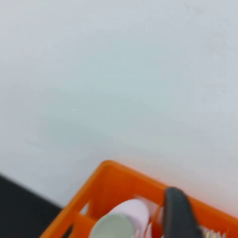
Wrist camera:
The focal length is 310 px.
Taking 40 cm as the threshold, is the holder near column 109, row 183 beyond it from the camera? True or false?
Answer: False
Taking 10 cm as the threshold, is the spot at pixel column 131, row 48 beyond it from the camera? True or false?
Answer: True
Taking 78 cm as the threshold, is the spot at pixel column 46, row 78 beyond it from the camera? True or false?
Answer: False
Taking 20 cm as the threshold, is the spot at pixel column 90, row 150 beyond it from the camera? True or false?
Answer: True
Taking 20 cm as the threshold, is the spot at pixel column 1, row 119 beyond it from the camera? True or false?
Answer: True
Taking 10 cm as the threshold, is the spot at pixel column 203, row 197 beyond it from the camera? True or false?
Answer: True
